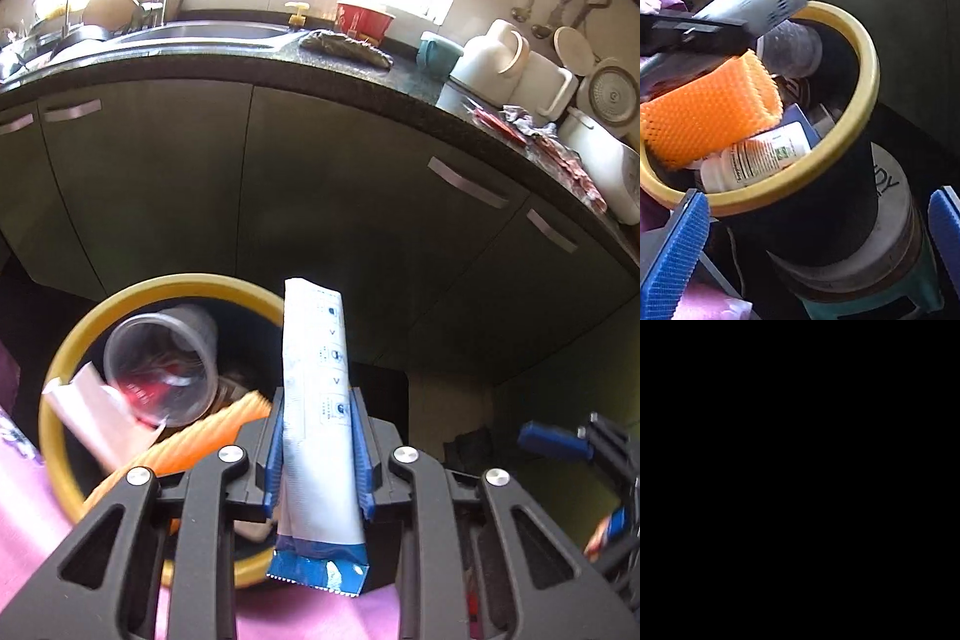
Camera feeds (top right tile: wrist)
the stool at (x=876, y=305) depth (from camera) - 566 mm
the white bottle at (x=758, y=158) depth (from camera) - 273 mm
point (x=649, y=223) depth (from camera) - 290 mm
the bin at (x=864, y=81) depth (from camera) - 265 mm
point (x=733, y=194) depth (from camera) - 246 mm
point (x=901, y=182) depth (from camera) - 489 mm
